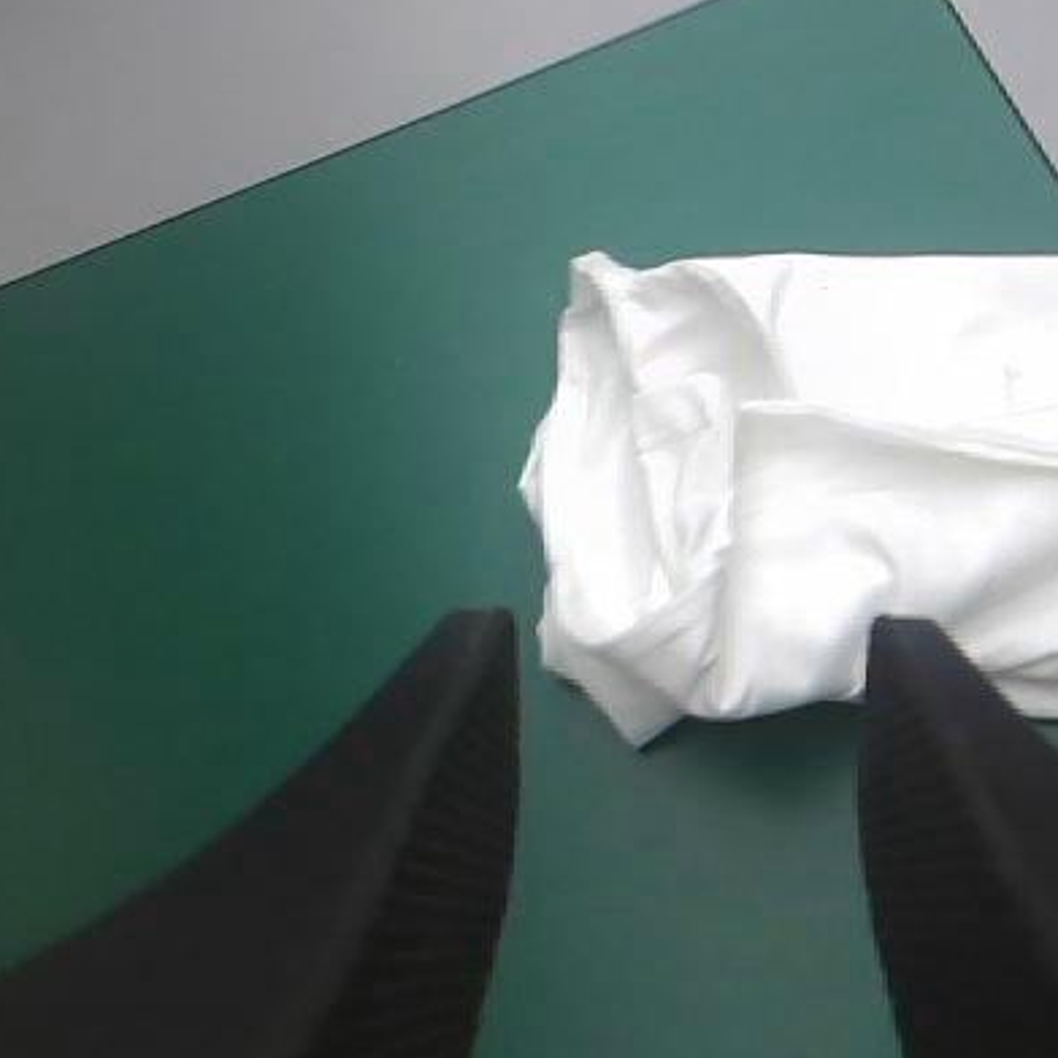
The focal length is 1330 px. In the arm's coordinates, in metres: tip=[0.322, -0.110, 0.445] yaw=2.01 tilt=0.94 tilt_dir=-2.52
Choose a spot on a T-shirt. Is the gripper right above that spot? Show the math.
T-shirt: at (897, 491)
Going straight down, the gripper lands at: (945, 1054)
Error right in the picture ~ 0.002 m
Error up in the picture ~ 0.173 m
Picture right, in the arm's axes = (cos(yaw), sin(yaw)) = (cos(2.01), sin(2.01)) = (-0.425, 0.905)
Picture up, in the arm's axes = (-sin(yaw), cos(yaw)) = (-0.905, -0.425)
Move = error right * picture right + error up * picture up = 0.002 * (-0.425, 0.905) + 0.173 * (-0.905, -0.425) = (-0.157, -0.072) m
New position = tip + move = (0.322, -0.110) + (-0.157, -0.072) = (0.165, -0.182) m
Length of the move = sqrt((-0.157)**2 + (-0.072)**2) = 0.173 m
Lined up (within 0.02 m)? 0.173 >= 0.02, so no
